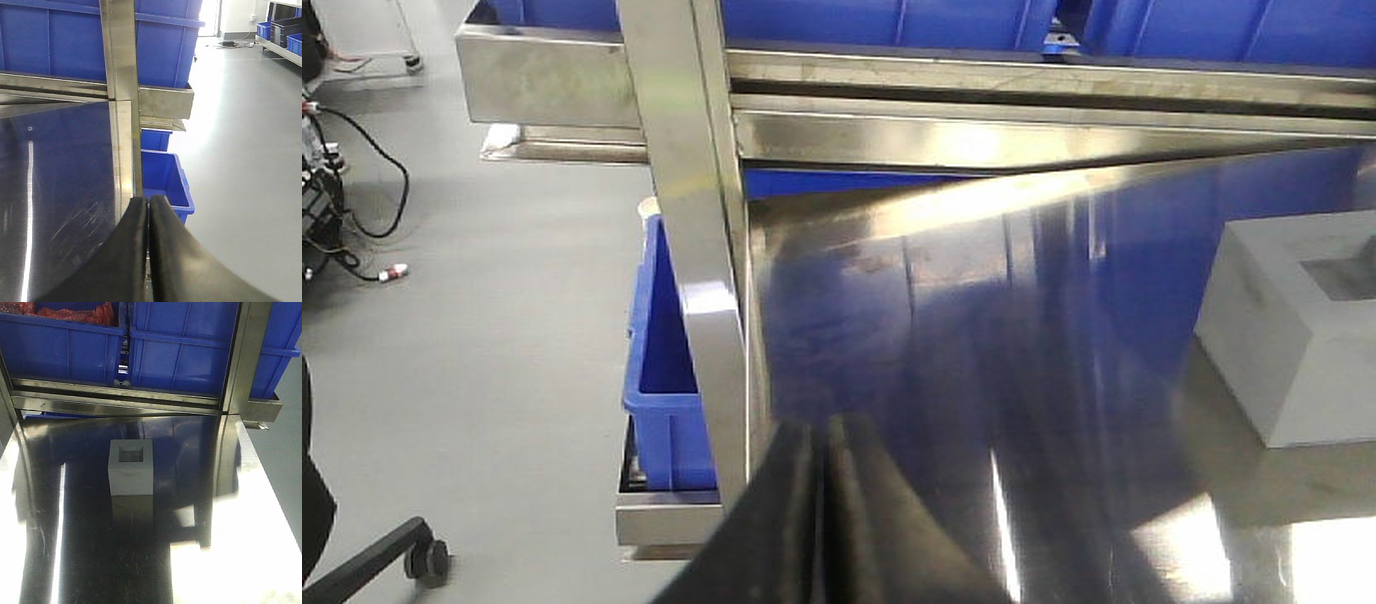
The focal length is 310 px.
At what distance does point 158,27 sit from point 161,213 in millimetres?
632

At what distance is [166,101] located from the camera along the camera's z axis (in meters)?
0.706

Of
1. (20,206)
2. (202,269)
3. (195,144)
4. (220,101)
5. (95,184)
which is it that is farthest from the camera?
(220,101)

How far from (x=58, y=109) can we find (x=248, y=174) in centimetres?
140.0

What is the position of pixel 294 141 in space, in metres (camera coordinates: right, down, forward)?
(0.948, -0.062, 2.100)

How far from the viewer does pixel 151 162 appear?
1.293m

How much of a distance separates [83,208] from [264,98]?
275.9cm

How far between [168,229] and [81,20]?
645 mm

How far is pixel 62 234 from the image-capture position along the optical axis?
0.314m

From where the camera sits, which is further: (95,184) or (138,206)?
(95,184)

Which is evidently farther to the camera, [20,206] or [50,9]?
[50,9]

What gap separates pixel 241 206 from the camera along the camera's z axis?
1.549 meters

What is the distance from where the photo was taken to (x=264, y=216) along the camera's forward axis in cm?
148.3

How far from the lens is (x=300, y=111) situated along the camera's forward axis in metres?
2.537

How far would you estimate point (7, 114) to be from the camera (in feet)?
1.964

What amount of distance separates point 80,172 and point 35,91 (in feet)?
1.093

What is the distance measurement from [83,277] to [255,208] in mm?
1574

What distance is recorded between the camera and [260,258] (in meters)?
1.272

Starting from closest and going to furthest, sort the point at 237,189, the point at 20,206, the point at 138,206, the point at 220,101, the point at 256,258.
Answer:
the point at 138,206 → the point at 20,206 → the point at 256,258 → the point at 237,189 → the point at 220,101

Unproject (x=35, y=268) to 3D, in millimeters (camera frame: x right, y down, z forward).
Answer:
(-100, 103, 277)

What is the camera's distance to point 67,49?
0.677 m

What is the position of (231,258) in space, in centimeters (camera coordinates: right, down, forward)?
(32.2, 43.0, 127.4)

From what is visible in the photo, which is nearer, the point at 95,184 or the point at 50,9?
the point at 95,184
